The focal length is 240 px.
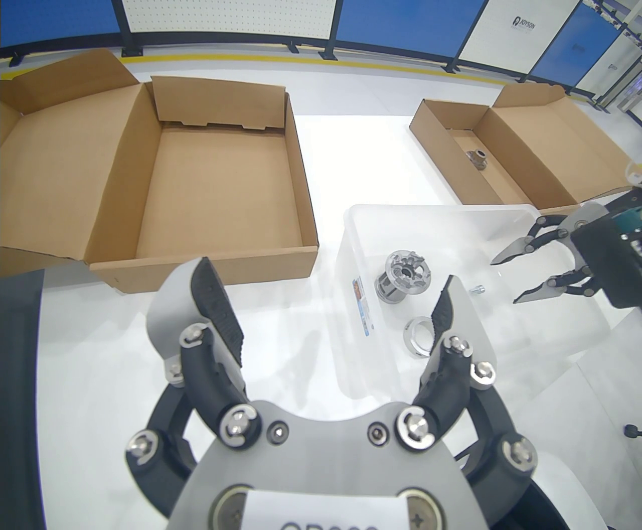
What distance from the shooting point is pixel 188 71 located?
4.495 ft

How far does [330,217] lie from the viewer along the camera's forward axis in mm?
376

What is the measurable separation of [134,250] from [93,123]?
0.183m

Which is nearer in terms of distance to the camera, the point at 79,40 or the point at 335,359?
the point at 335,359

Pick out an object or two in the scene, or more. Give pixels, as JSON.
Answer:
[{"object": "clear plastic bin", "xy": [431, 208]}]

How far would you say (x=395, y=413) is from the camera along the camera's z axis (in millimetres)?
64

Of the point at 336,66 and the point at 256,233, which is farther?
the point at 336,66

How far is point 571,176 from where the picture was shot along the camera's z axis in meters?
0.452

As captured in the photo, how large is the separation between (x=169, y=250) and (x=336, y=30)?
2203 millimetres

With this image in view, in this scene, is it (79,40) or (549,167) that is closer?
(549,167)

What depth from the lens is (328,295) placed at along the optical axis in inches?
12.43

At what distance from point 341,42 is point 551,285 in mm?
2284

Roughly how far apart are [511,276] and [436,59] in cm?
265.8

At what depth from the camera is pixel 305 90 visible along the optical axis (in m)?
1.498

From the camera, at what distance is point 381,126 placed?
0.509m

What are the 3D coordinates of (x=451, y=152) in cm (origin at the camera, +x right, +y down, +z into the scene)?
(25.5, -21.2, 43.9)

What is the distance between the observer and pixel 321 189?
1.309ft

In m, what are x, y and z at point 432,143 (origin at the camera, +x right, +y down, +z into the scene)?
(0.237, -0.248, 0.474)
